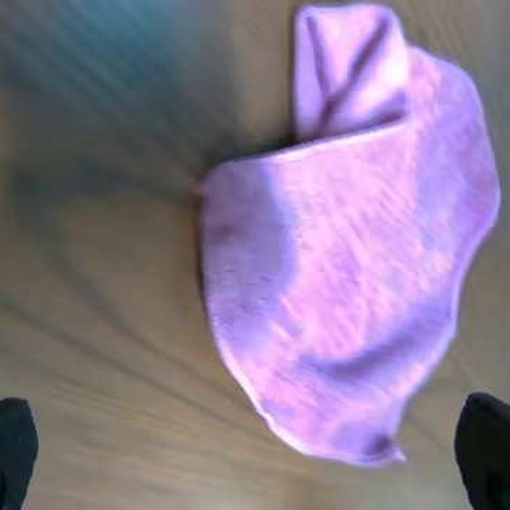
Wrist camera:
Counting only the direction the gripper points, the cloth at pixel (x=347, y=269) is ahead of the jaw tips by 177 mm.
With the gripper as reference, the cloth at pixel (x=347, y=269) sits to the right.
